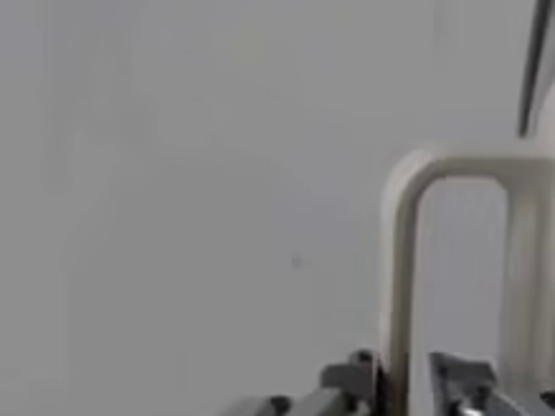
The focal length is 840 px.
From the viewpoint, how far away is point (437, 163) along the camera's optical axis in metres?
0.227

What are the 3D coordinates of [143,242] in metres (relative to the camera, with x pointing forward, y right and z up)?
(0.535, -0.082, -0.021)

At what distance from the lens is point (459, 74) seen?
1.645 feet

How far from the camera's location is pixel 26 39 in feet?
1.696

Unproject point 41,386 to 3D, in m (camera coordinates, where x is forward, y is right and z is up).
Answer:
(0.561, -0.151, -0.115)

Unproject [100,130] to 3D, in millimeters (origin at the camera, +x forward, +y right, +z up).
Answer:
(523, -107, 48)

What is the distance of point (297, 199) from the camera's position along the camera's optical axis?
1.723ft

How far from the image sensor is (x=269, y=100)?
51.2 cm

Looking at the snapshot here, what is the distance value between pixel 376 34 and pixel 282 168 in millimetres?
101

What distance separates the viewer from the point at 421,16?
49.7cm

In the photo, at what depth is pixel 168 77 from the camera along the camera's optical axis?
0.512 metres

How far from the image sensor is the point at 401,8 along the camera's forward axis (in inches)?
19.56

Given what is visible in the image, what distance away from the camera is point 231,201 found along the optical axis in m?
0.526

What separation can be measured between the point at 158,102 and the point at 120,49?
39 mm

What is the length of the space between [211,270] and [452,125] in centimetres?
17.6

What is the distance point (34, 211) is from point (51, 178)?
0.080 feet
